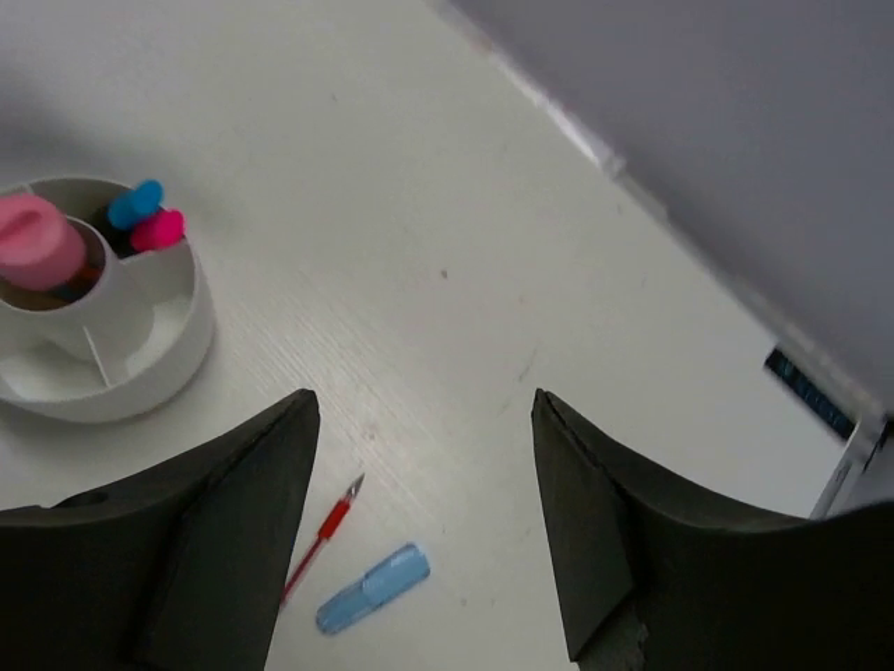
Query: Is the gripper going to be short of the red pen even after moving 150 millimeters in the direction it points?
1: No
2: Yes
Result: 1: No
Query: Is the target, the red pen, left or right of where the fingers are?
1: left
2: right
Result: 1: left
